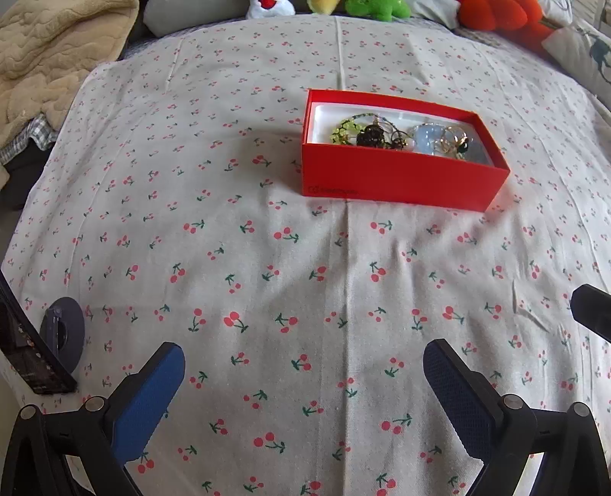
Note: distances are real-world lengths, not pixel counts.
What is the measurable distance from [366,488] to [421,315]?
0.124 metres

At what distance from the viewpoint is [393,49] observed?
0.368 metres

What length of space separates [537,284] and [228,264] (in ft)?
0.874

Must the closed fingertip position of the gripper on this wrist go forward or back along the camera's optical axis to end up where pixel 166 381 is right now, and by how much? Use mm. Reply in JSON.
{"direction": "back", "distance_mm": 43}

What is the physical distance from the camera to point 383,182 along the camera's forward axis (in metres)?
0.220

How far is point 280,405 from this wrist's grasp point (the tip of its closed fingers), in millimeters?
64

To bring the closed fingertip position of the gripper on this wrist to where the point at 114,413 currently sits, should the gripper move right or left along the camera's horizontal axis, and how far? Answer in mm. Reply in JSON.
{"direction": "left", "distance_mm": 54}

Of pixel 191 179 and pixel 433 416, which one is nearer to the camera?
pixel 433 416

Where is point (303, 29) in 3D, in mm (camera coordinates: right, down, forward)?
(-4, -413, 388)

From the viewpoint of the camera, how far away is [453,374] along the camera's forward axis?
0.081m

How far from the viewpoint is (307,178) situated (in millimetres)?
225

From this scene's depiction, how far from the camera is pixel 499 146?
0.278m

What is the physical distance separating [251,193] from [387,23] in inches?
19.38

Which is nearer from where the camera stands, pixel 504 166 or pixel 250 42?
pixel 504 166

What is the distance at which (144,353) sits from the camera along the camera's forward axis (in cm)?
17.7

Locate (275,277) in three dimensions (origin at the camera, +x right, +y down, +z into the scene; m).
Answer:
(-0.022, 0.015, 0.207)

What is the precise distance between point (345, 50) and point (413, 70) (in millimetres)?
118

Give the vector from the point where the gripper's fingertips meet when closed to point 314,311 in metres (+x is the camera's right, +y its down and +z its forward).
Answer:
(0.006, 0.003, 0.060)

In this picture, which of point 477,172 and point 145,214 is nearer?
point 477,172

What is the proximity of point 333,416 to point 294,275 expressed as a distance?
103 millimetres

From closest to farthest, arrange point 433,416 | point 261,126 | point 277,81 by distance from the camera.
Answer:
point 433,416 < point 261,126 < point 277,81

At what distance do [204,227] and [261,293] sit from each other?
0.079m

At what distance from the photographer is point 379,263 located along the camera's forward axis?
0.209m

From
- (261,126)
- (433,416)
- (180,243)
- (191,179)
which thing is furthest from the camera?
(261,126)

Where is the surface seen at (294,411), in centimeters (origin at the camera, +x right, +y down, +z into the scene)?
(-0.7, 9.4, 15.3)

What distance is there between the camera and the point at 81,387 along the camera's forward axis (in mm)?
166

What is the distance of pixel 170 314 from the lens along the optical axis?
19.3 centimetres
